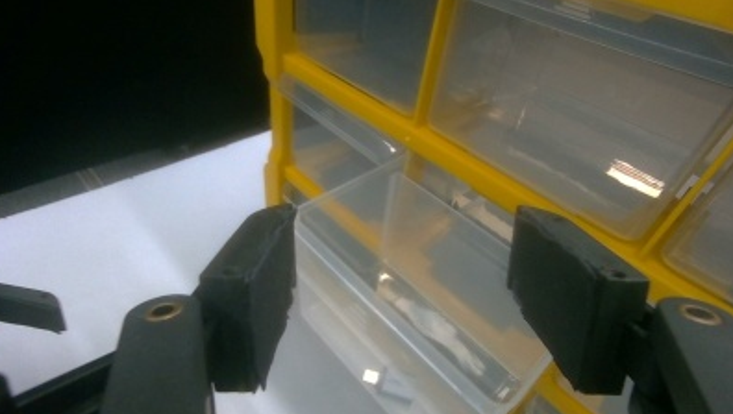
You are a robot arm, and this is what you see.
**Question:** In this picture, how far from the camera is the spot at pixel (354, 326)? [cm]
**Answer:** 16 centimeters

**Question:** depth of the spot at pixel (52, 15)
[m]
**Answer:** 1.00 meters

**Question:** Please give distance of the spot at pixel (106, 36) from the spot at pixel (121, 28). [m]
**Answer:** 0.04 meters

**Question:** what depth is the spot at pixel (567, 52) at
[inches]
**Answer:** 6 inches

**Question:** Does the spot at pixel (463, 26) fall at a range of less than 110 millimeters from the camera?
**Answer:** no

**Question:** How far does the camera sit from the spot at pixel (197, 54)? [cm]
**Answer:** 127 centimeters

